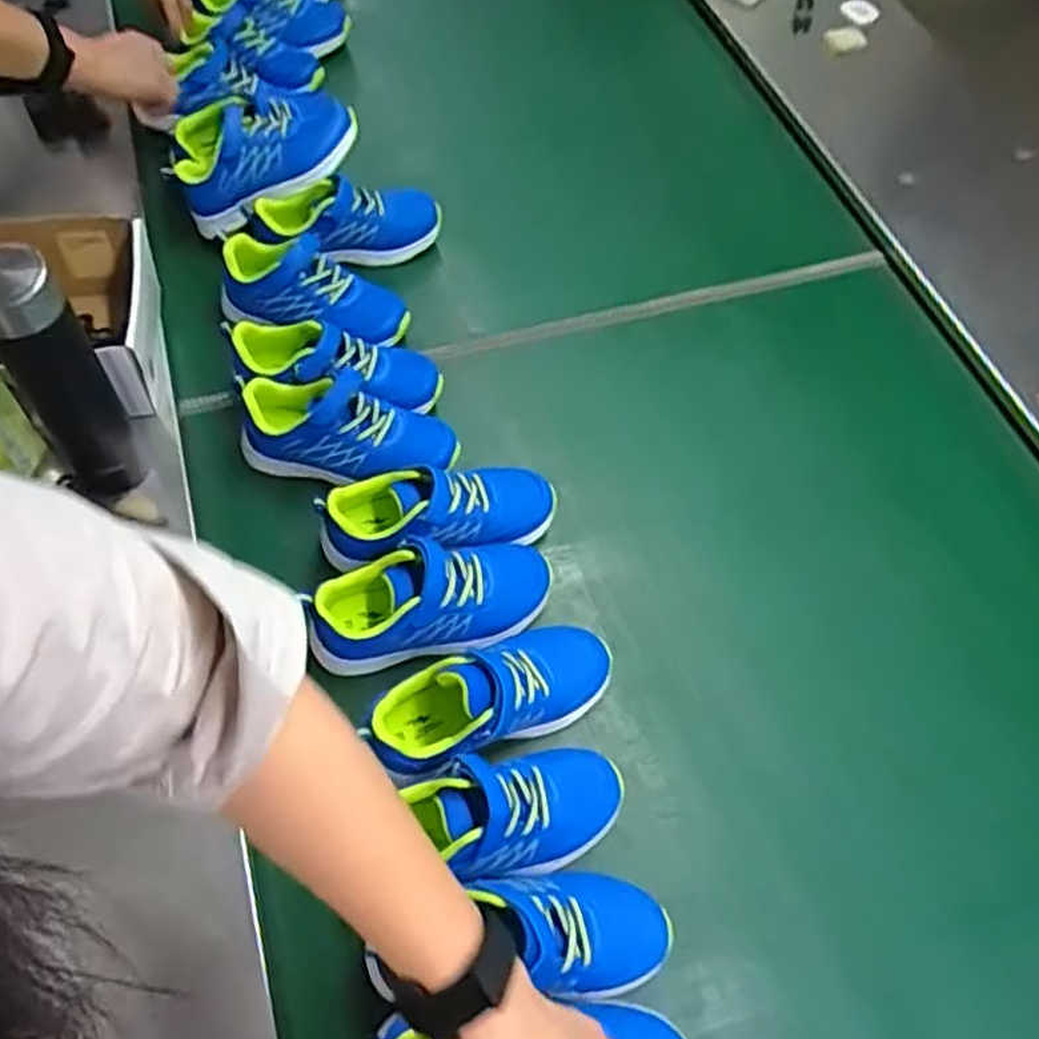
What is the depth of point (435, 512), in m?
0.655
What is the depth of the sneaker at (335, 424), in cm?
72.7
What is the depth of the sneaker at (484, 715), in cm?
61.5
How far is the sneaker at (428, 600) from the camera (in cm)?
64.9
